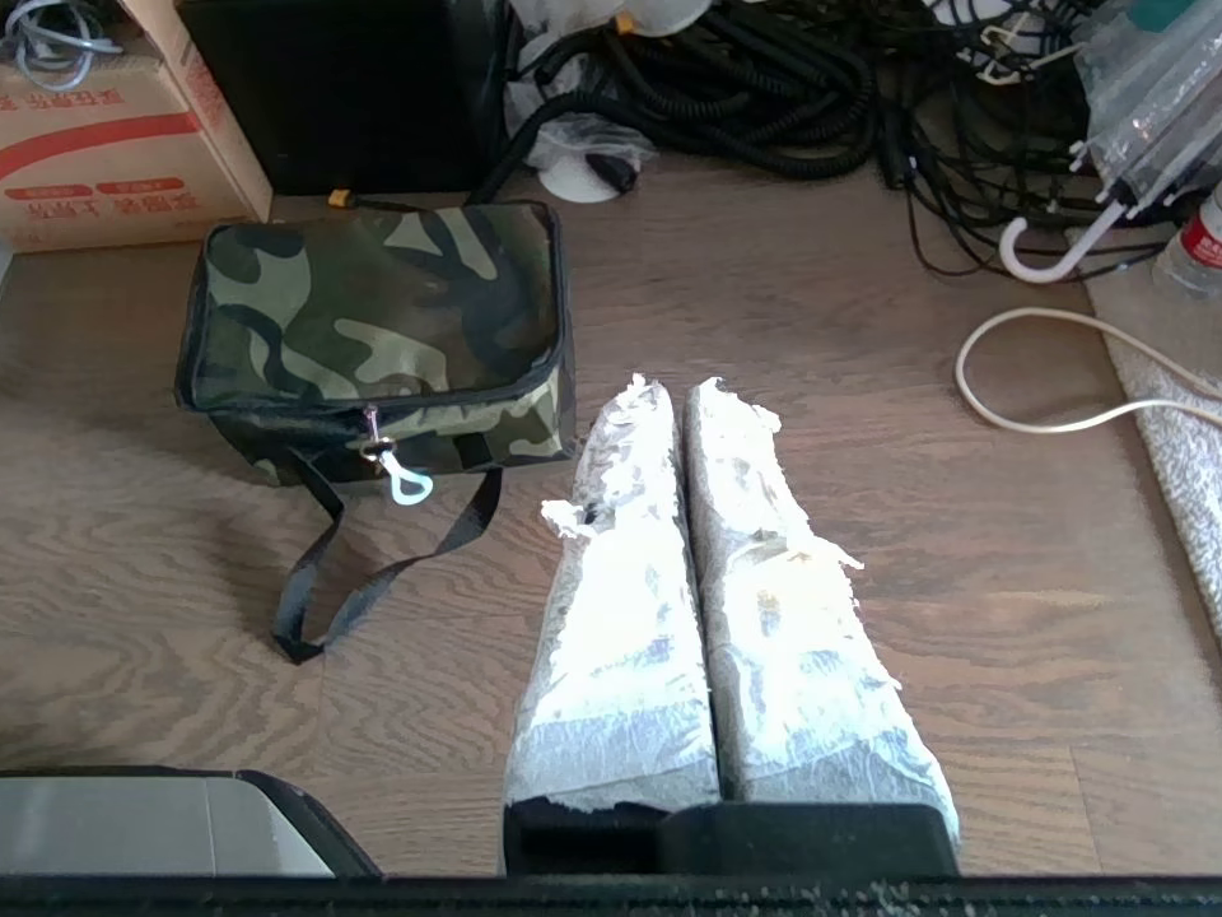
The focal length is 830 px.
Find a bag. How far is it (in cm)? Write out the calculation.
Pixel: (374, 358)
Endpoints: (236, 447), (571, 401)
Apparent size = √((571 - 236)² + (447 - 401)²) = 338 px
True size ≈ 28.6 cm
Depth = focal length · true size / apparent size = 830 · 28.6 / 338 = 70.2 cm
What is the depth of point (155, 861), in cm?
41.8
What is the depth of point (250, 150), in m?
0.903
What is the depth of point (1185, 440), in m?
0.752
